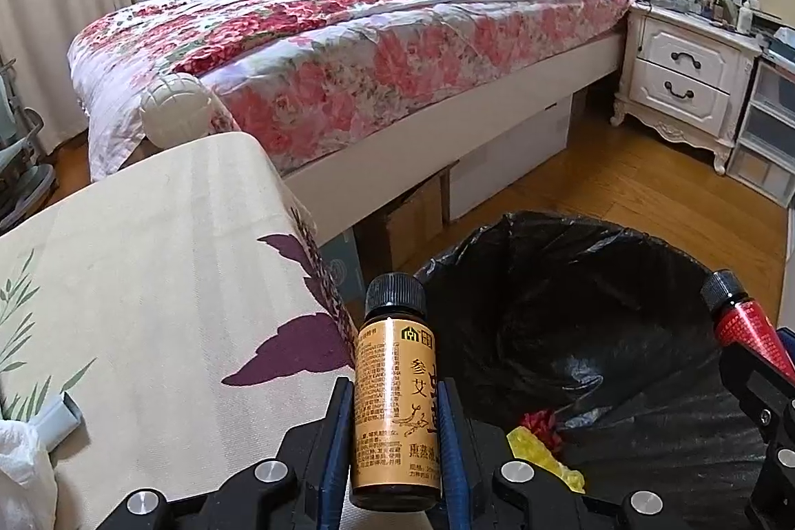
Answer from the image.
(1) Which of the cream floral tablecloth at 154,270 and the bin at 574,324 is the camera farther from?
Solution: The bin is further.
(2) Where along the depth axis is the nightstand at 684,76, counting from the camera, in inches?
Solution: Maybe 45.9 in.
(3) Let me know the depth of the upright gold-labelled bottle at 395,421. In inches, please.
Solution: Its depth is about 3.9 in.
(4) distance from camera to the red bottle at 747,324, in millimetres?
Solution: Estimated at 115 mm.
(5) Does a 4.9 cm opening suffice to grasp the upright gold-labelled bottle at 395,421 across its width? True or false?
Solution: True.
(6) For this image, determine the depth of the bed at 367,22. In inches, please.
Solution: The camera is 23.9 in from the bed at 367,22.
